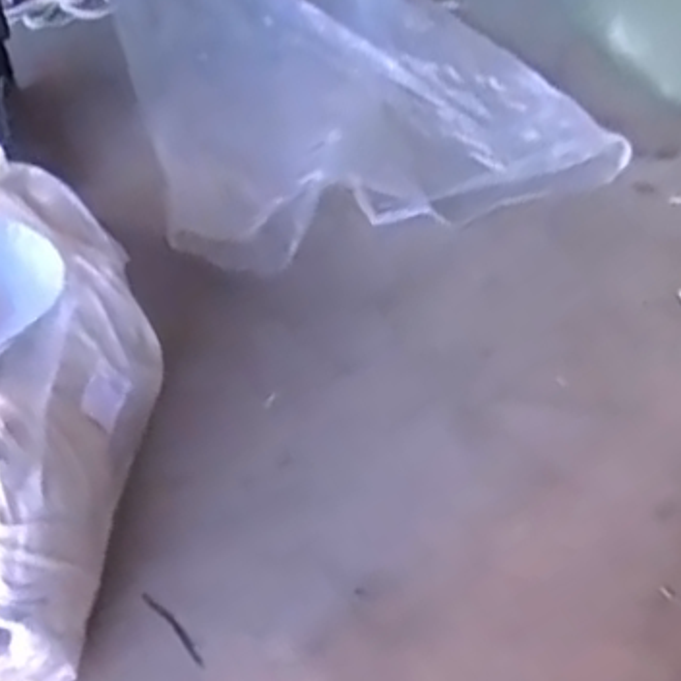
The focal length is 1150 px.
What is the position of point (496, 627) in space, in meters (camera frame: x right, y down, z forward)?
(0.128, 0.237, 0.944)

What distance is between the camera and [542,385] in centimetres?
118.5

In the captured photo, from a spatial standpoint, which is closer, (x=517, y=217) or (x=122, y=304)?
(x=122, y=304)

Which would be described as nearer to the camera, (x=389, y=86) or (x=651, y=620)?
(x=651, y=620)

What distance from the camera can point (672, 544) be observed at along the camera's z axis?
1.048m

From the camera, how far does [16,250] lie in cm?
98.5

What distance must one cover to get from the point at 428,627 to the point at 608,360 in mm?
412

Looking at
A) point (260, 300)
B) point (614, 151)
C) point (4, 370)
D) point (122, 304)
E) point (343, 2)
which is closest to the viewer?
point (4, 370)

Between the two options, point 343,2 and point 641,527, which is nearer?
point 641,527

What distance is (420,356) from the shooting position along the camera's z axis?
46.47 inches

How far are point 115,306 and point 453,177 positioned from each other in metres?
0.543

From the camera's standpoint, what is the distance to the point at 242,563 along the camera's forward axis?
0.983m

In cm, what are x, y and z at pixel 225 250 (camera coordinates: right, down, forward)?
(-12.2, -9.3, 121.5)

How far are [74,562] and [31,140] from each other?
2.262ft

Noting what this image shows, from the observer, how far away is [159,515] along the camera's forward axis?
3.331 ft

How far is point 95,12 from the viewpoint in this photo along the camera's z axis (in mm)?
1667

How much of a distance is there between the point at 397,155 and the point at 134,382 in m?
0.543

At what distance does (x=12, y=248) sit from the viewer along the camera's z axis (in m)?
0.984

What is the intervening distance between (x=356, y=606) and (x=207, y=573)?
132 millimetres

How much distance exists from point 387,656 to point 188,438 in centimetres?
29.6

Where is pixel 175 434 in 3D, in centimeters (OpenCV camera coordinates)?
(-15.8, 9.0, 108.5)

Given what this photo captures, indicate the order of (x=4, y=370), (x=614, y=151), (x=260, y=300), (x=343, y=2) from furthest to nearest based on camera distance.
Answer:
(x=343, y=2)
(x=614, y=151)
(x=260, y=300)
(x=4, y=370)

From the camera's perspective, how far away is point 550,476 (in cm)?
105.5
